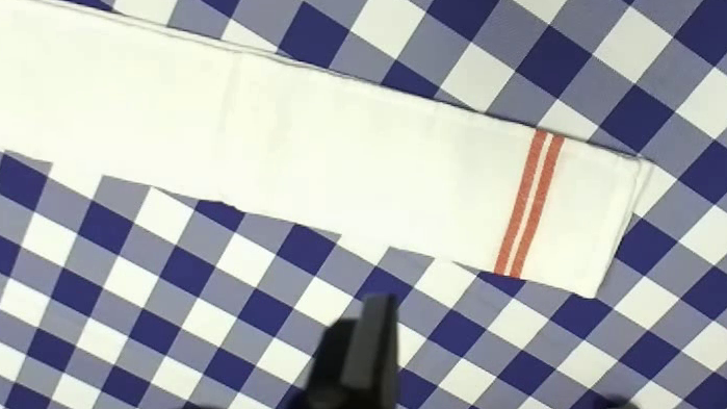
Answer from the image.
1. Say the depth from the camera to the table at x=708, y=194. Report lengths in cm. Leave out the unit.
60.2
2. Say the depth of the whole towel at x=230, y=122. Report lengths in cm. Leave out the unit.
65.0
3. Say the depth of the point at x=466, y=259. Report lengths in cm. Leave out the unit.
67.2
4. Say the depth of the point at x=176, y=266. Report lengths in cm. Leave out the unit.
73.5
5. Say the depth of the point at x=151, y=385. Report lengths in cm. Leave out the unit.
81.7
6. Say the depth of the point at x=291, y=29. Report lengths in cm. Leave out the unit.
60.4
